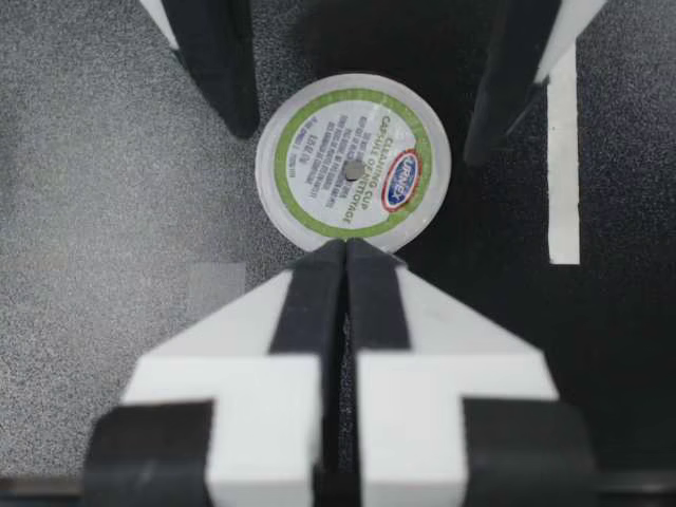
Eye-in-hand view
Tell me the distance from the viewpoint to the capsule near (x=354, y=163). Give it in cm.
17.4 cm, roughly.
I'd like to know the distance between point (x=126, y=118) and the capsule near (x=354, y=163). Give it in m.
roughly 0.084 m
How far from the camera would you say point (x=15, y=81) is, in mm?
It's 221 mm away.
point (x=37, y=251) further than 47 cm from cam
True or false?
False.
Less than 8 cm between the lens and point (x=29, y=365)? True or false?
False.
